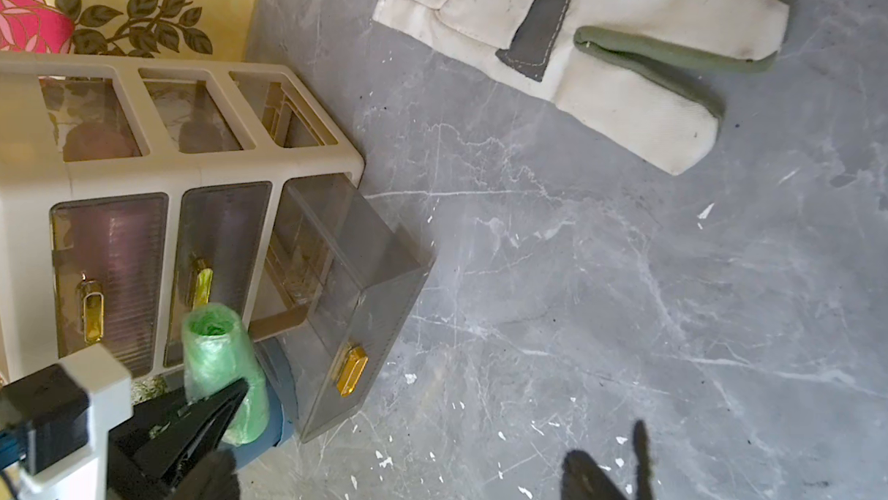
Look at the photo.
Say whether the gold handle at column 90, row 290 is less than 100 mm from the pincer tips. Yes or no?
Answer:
no
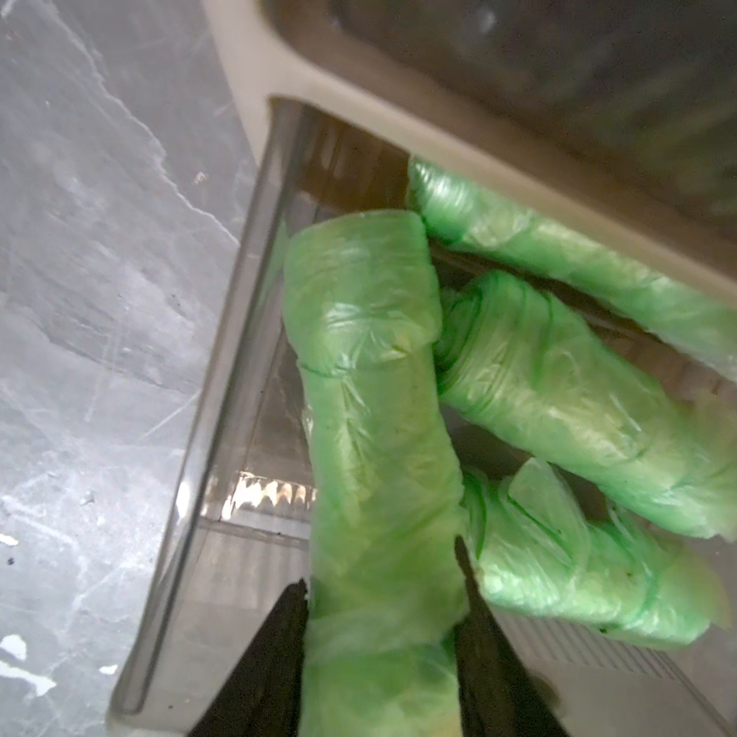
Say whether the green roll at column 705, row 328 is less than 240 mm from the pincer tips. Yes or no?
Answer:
yes
